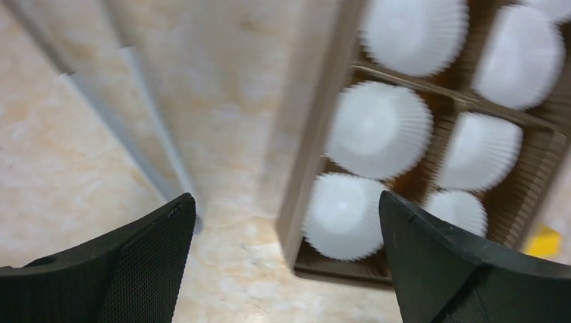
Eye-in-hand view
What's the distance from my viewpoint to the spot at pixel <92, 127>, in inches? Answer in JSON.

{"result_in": 9.7}

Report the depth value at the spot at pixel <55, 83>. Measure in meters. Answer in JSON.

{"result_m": 0.233}

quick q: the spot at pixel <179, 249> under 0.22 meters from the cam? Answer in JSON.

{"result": true}

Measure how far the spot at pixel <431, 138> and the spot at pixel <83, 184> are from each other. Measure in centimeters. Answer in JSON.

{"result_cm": 27.7}

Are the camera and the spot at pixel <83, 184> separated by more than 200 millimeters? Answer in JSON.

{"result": true}

